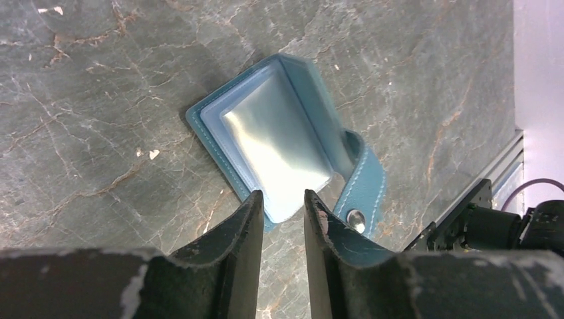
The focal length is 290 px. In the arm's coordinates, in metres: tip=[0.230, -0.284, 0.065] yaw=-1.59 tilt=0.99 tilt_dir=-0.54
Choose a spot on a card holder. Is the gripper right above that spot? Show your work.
Card holder: at (265, 123)
Where the gripper would land: (282, 196)
Gap right in the image ≈ 0.021 m, ignoring height (the point only appears left of the landing spot because of the viewpoint)
Gap up in the image ≈ 0.040 m
Image right, in the arm's axes = (cos(yaw), sin(yaw)) = (cos(-1.59), sin(-1.59)) = (-0.019, -1.000)
Image up, in the arm's axes = (-sin(yaw), cos(yaw)) = (1.000, -0.019)
Move = gap right × image right + gap up × image up = 0.021 × (-0.019, -1.000) + 0.040 × (1.000, -0.019) = (0.040, -0.022) m
Target = tip + move = (0.230, -0.284) + (0.040, -0.022) = (0.270, -0.306) m
Length of the move = √(0.040² + (-0.022)²) = 0.046 m
Lined up (within 0.02 m)? 0.046 ≥ 0.02, so no
